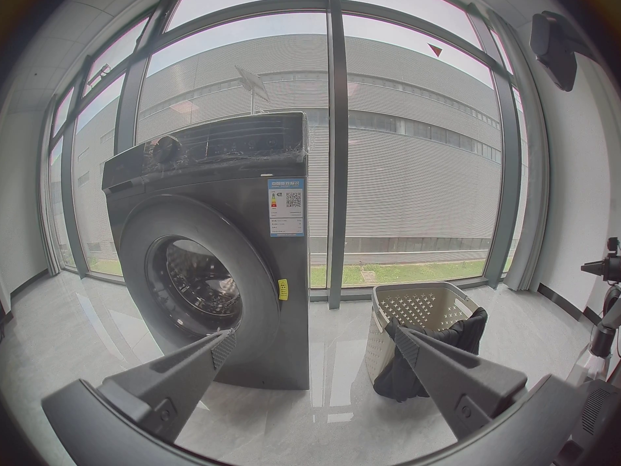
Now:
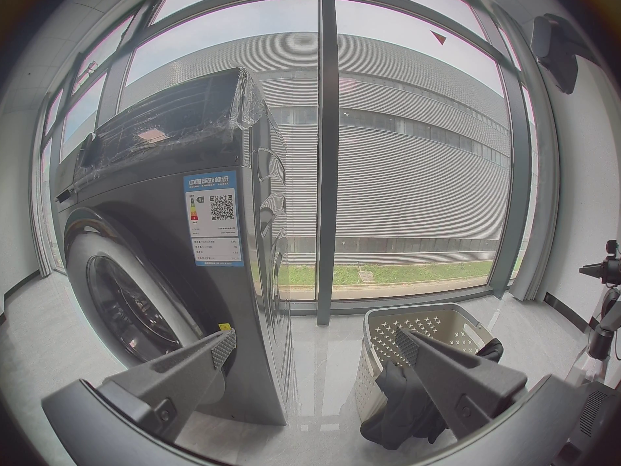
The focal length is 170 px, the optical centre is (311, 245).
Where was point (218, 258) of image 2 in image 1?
[287, 231]
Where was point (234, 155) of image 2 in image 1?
[302, 169]
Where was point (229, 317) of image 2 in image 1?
[287, 274]
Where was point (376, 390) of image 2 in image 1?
[386, 342]
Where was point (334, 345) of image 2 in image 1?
[345, 325]
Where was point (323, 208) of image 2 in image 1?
[335, 206]
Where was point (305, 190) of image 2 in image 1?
[318, 191]
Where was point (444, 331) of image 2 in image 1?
[439, 306]
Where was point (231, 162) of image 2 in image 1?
[300, 173]
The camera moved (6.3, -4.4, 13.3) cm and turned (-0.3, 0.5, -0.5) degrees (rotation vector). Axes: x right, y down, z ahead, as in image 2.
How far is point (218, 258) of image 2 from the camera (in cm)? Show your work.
Same point in image 1: (287, 231)
Lens distortion: too large to triangulate
Estimated depth ≈ 18.9 cm
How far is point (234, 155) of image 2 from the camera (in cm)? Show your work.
Same point in image 1: (302, 169)
Lens distortion: too large to triangulate
Estimated depth ≈ 15.5 cm
